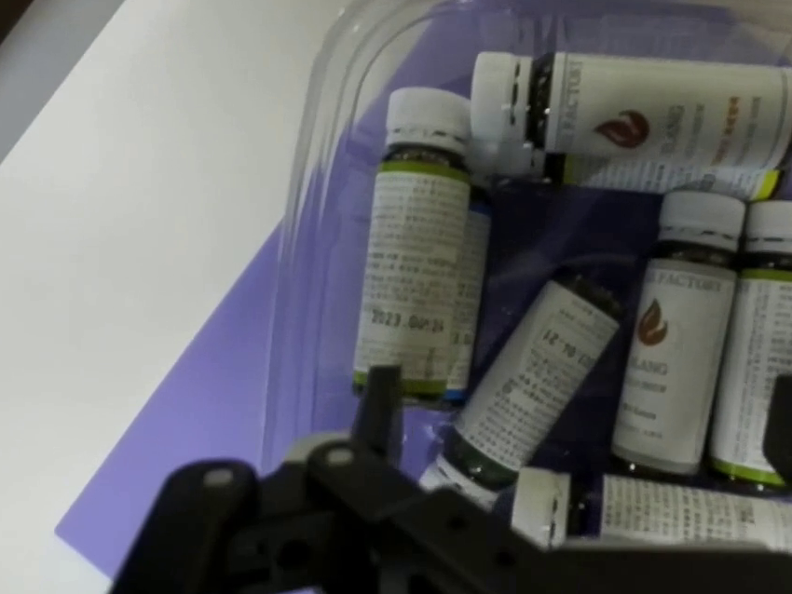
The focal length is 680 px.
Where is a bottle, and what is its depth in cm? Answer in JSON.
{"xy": [669, 381], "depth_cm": 18.1}
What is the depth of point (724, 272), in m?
0.181
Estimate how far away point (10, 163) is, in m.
0.229
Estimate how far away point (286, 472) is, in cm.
11.8
